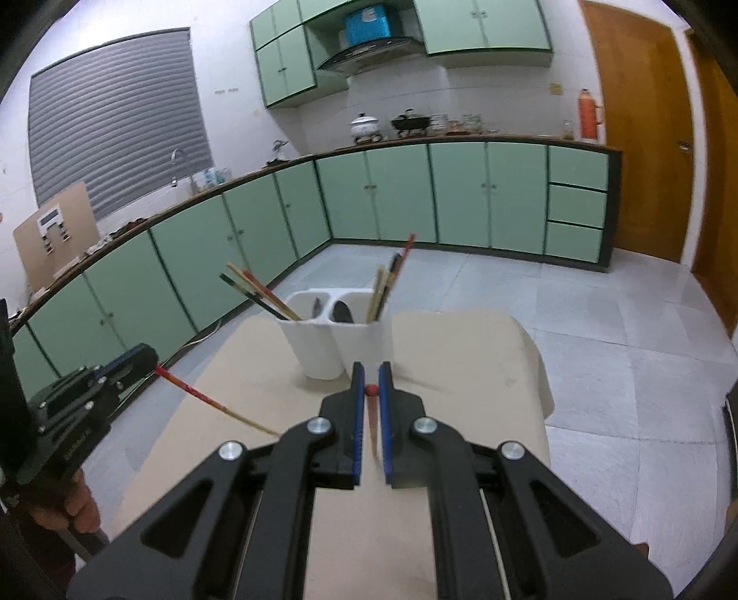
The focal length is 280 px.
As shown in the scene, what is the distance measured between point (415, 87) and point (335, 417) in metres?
2.404

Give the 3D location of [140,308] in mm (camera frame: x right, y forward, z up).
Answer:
(-1204, 1109, -30)

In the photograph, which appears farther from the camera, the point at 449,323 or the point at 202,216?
the point at 202,216

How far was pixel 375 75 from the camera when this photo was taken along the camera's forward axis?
1799 mm

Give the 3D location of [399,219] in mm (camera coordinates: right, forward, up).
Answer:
(194, 1929, 583)

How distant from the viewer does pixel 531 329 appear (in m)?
1.106

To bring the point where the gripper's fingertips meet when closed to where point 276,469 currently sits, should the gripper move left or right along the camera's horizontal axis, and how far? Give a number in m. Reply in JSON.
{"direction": "left", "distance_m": 0.025}

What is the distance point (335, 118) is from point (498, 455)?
2.794 meters

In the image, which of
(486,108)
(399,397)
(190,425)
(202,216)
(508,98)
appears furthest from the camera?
(486,108)

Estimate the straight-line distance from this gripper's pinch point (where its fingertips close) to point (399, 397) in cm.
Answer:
3.2

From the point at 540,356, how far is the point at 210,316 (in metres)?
1.641

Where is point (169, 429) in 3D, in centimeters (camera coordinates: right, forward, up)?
(-34.5, 35.5, -21.6)

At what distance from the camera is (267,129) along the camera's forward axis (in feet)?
6.846

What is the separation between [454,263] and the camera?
1.717m

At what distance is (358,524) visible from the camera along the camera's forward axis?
228 millimetres

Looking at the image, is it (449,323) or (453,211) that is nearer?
(449,323)

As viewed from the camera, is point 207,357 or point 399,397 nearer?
point 399,397

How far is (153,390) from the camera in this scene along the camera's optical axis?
1.150 meters

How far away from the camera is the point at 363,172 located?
1.852 metres

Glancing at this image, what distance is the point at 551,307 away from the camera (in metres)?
1.194

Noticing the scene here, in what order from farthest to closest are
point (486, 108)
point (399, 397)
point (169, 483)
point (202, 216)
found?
point (486, 108) > point (202, 216) > point (169, 483) > point (399, 397)

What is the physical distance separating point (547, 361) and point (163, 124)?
2.667 m

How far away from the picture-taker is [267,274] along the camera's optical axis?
1787mm

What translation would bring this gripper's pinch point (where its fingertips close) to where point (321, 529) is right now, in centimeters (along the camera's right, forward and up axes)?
(-5.4, 9.7, -20.5)

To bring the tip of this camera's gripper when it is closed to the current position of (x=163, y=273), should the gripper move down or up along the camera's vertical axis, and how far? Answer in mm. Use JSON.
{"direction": "up", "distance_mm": 192}

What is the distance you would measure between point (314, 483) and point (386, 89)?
2.528 meters

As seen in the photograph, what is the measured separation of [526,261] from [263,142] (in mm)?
2314
